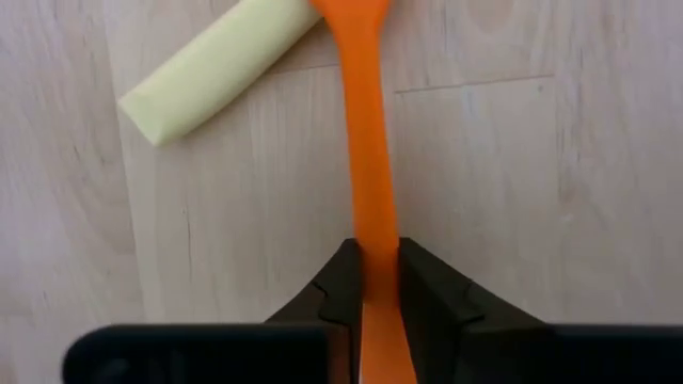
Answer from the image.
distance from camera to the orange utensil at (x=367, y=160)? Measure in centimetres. Roughly 7.7 cm from the viewpoint.
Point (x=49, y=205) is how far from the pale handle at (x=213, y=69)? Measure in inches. It comes to 2.3 in.
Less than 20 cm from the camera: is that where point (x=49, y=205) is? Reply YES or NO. YES
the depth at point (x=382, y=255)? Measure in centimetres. It's 8.1 cm away.
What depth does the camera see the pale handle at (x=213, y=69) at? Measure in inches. It's roughly 3.0 in from the lens.
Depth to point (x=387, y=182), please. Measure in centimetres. 7.8 cm or so.
